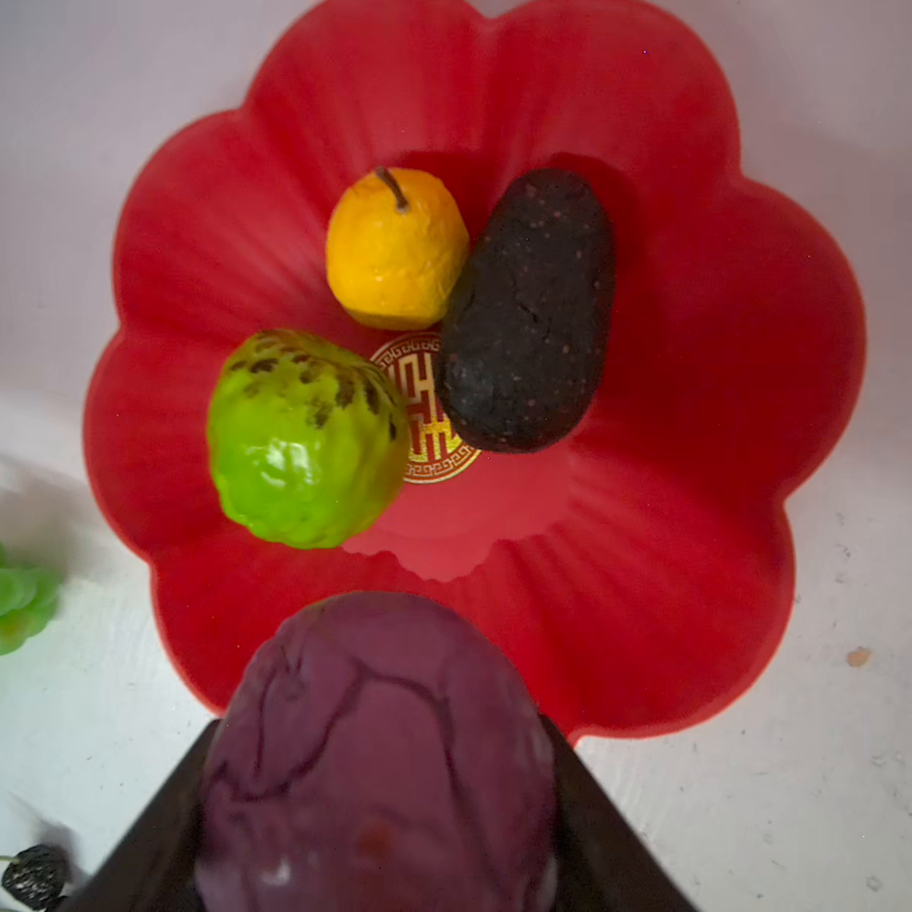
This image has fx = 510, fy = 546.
- Range to the purple ball (centimetres)? Round it.
- 7 centimeters
- Which object lies further away from the lens, the bumpy bright green fruit near (309, 419) or the red scalloped fruit bowl?
- the red scalloped fruit bowl
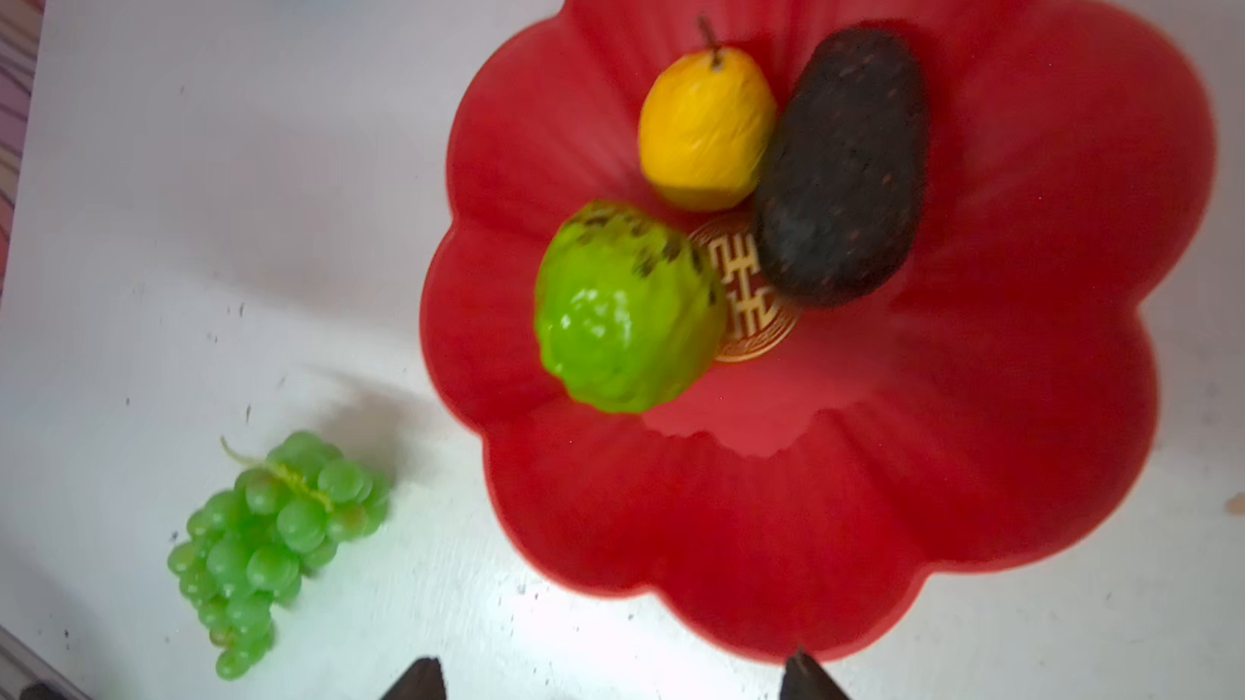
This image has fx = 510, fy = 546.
- Range to the red scalloped fruit bowl (centimetres)? Round it.
- 18 centimeters
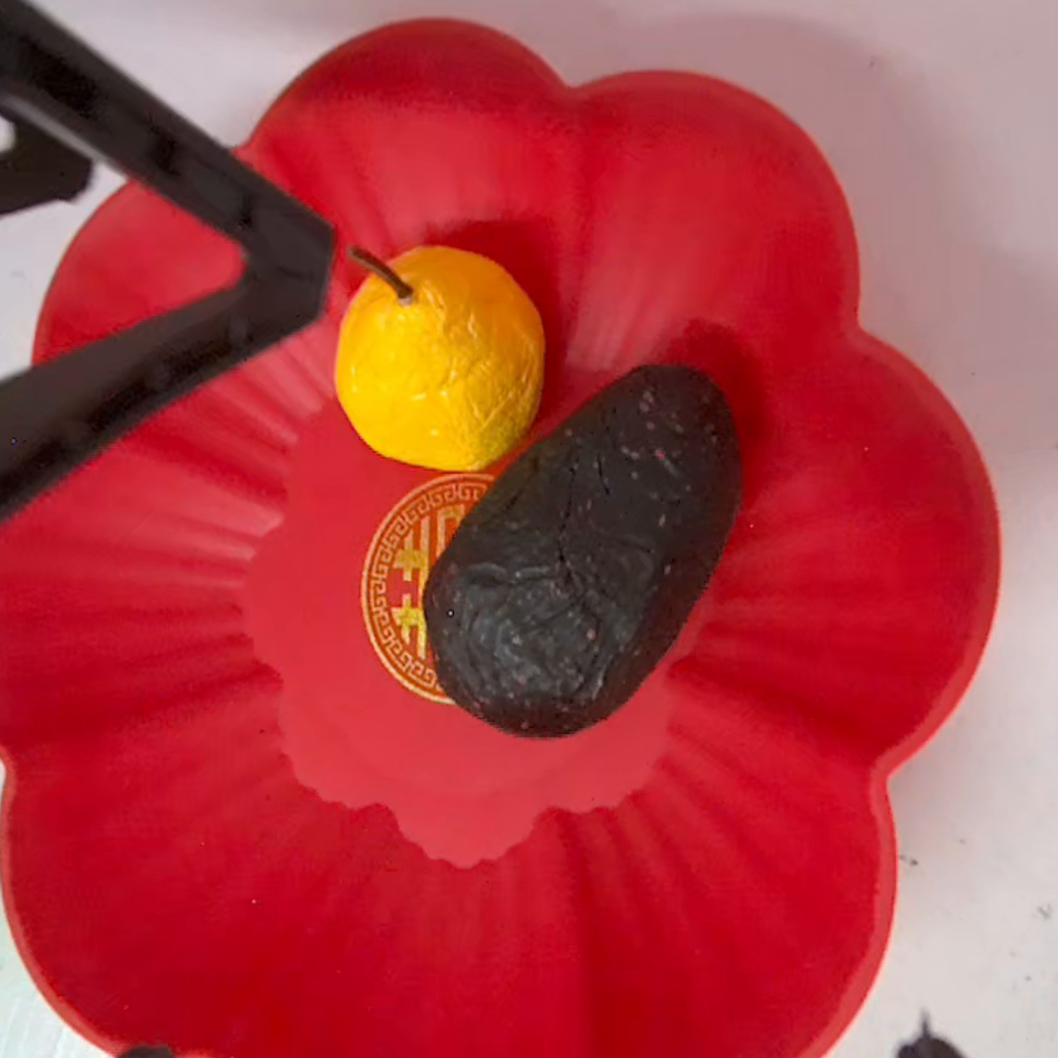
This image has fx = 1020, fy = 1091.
- Range to the small yellow fruit (centimetres)? Round it.
- 24 centimeters
